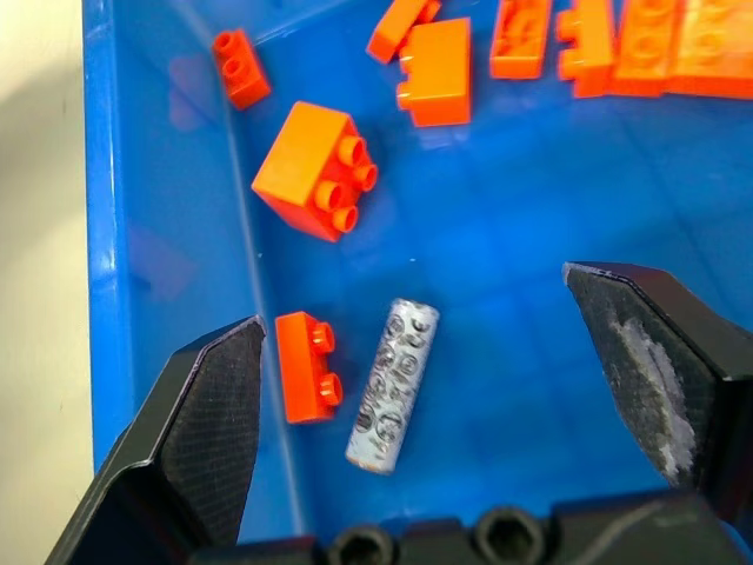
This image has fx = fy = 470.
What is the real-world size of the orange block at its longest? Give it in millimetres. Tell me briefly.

End to end, the orange block spans about 33 mm.

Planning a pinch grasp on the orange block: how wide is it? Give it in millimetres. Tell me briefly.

Side to side, the width of the orange block is about 16 mm.

